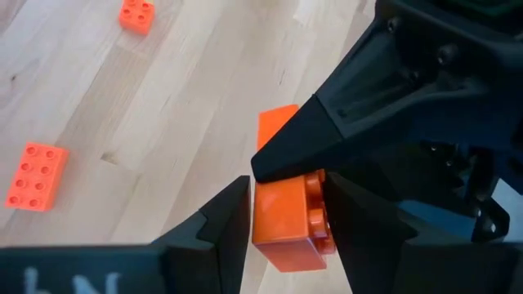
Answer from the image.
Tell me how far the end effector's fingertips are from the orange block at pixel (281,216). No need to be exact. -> 2 cm.
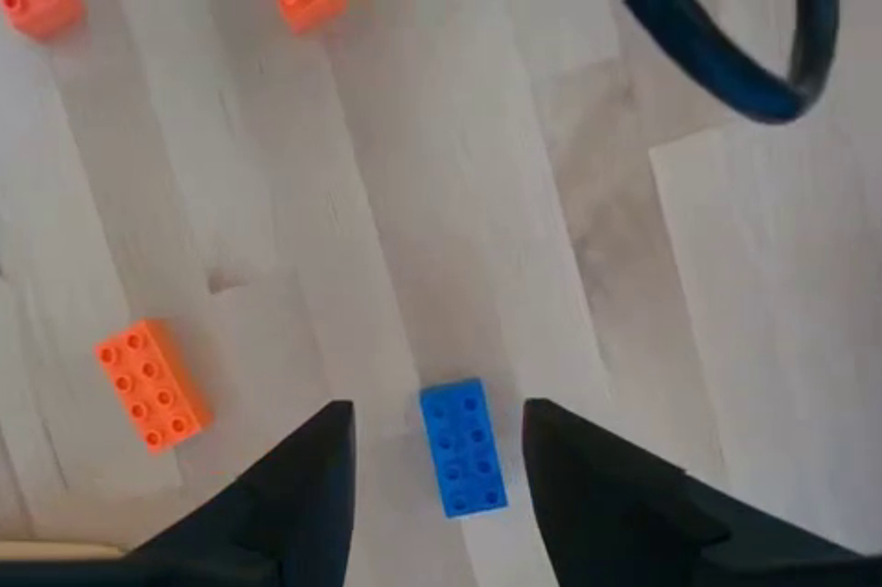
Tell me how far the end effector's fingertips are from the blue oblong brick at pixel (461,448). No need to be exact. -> 20 cm.
